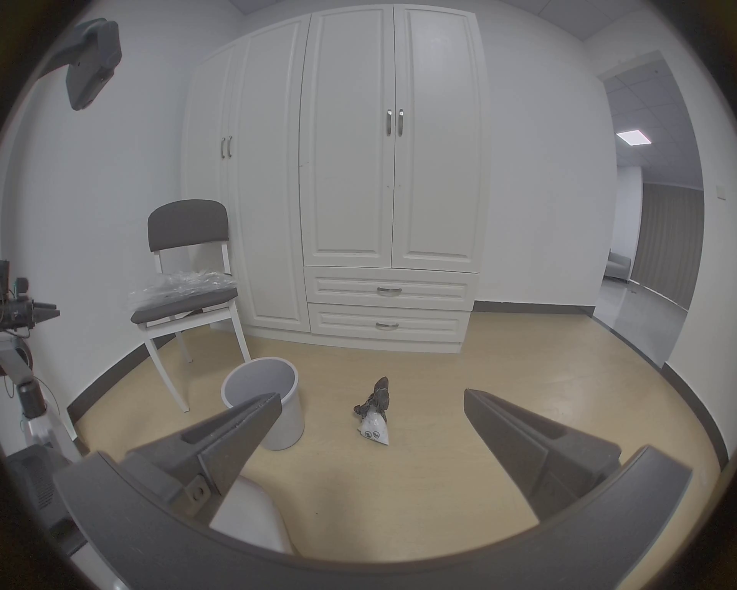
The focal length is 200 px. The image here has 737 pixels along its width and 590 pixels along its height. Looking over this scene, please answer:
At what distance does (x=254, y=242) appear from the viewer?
0.873 m

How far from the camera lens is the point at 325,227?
815 mm

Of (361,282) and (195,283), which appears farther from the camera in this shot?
(361,282)

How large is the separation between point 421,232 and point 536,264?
47.02 inches

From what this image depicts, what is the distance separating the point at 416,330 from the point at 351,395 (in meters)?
0.434

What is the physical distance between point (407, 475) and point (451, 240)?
85.1 centimetres

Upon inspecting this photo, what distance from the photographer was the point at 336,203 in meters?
0.773

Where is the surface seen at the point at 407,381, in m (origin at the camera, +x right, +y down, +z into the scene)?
(0.171, 0.375, 0.828)

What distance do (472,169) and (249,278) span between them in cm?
115.4

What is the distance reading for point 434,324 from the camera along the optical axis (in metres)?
0.930

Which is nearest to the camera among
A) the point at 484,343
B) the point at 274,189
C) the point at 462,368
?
the point at 274,189

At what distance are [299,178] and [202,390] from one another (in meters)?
1.026

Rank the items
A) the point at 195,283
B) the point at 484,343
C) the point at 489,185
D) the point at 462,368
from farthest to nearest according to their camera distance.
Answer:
the point at 484,343 → the point at 462,368 → the point at 489,185 → the point at 195,283

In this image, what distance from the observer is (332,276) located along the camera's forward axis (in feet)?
2.924

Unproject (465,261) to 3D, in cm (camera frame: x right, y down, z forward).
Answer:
(42.0, -14.8, 80.1)

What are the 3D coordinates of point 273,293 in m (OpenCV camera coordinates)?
(-0.485, -0.013, 0.966)

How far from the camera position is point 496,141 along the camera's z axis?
1.003m

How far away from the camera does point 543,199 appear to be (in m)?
1.078

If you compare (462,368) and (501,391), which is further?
(462,368)

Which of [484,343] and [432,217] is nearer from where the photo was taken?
[432,217]

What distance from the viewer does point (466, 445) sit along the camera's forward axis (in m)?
0.525

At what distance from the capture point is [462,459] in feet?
1.575

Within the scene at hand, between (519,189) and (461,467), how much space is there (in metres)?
1.621
